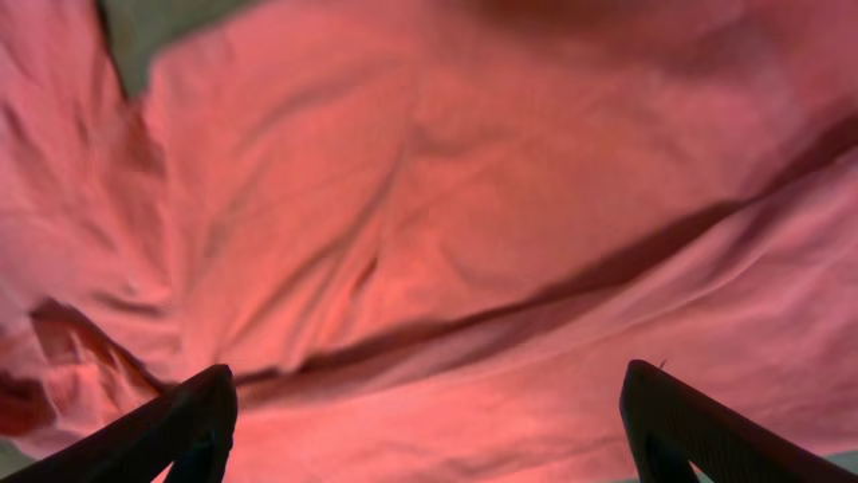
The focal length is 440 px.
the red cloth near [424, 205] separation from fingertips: 157mm
